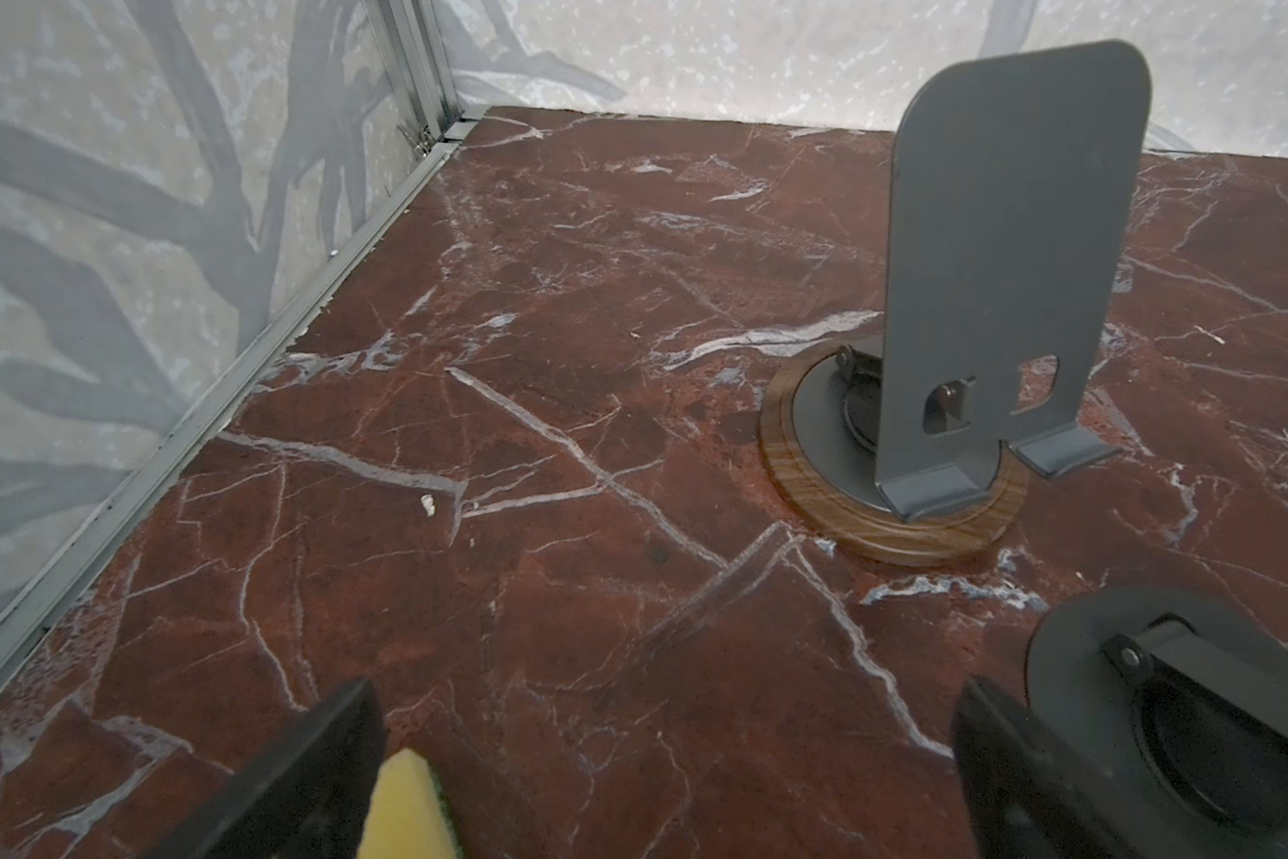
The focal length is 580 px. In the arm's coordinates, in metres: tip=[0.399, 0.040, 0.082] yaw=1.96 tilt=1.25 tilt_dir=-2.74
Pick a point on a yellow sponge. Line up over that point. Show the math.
Yellow sponge: at (410, 824)
Spot straight below the gripper: (675, 815)
Offset right in the image: about -0.058 m
Offset up in the image: about -0.004 m
Image right, in the arm's axes = (cos(yaw), sin(yaw)) = (cos(1.96), sin(1.96)) = (-0.379, 0.925)
Image up, in the arm's axes = (-sin(yaw), cos(yaw)) = (-0.925, -0.379)
Move = offset right * image right + offset up * image up = -0.058 * (-0.379, 0.925) + (-0.004) * (-0.925, -0.379) = (0.026, -0.052) m
Goal = tip + move = (0.399, 0.040) + (0.026, -0.052) = (0.425, -0.012) m
Length of the move = sqrt(0.026^2 + (-0.052)^2) = 0.058 m
Lined up to begin with (within 0.02 m)? 0.058 >= 0.02, so no
